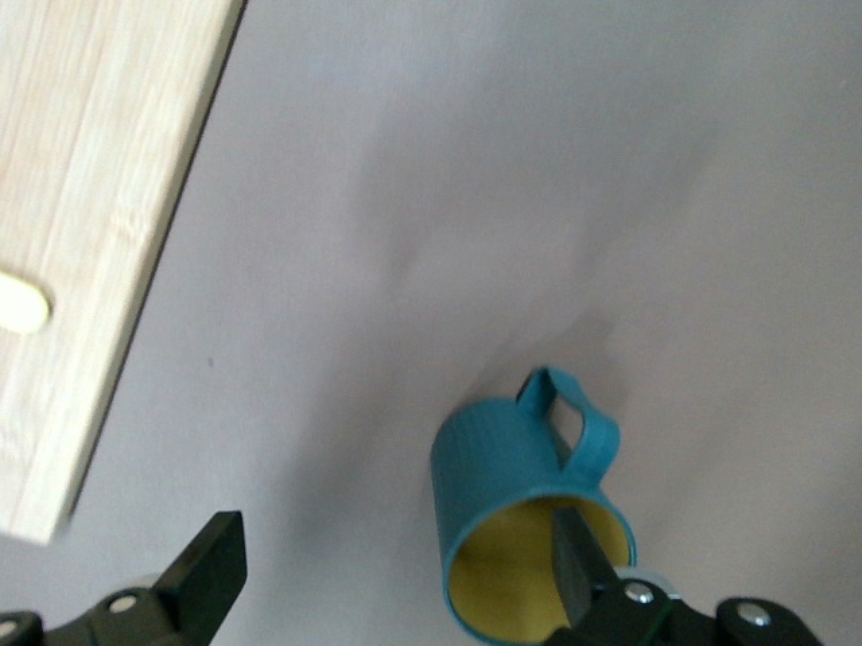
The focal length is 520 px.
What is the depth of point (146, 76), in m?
0.22
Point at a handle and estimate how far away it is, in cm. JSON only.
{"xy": [597, 447], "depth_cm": 21.1}
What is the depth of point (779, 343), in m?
0.30
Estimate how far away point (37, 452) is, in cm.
26.2
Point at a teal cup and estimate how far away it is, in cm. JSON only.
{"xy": [504, 467], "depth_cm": 22.5}
